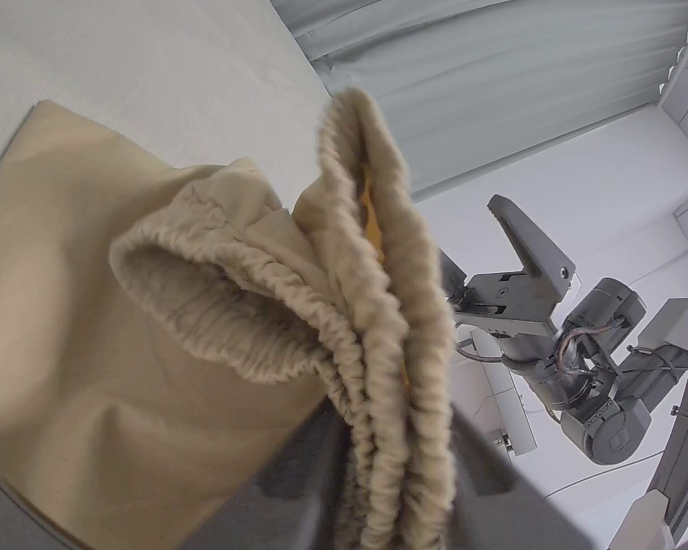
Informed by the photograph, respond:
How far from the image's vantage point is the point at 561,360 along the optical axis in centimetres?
19.7

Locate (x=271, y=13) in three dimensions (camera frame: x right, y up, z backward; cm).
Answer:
(-24.6, 77.7, -67.3)

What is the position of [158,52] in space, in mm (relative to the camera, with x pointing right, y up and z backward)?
(-176, 193, -197)

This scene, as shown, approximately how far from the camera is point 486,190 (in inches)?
72.51

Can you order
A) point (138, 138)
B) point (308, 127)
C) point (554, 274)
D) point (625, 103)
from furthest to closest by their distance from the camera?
1. point (625, 103)
2. point (308, 127)
3. point (138, 138)
4. point (554, 274)

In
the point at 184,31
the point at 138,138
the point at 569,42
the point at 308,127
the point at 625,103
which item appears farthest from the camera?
the point at 625,103

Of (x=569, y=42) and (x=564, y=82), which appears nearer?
(x=569, y=42)

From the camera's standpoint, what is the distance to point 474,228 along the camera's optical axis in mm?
1875

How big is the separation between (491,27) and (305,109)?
995mm

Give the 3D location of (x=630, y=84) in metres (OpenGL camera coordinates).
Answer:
(1.972, 1.280, -1.166)

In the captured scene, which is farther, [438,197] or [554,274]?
[438,197]

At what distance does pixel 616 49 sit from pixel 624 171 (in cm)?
92.6

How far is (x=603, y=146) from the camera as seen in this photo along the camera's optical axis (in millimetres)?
1539

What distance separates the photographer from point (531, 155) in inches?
68.70

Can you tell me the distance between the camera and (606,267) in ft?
6.369

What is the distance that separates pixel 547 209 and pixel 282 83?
1.924 meters

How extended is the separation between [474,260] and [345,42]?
1.536 metres

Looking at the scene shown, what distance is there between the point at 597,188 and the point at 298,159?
2.198 metres

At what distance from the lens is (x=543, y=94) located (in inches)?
49.08

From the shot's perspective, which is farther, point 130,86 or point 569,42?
point 569,42

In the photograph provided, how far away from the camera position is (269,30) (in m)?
0.579

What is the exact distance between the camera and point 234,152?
0.286m

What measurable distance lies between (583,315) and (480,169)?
192.5 cm
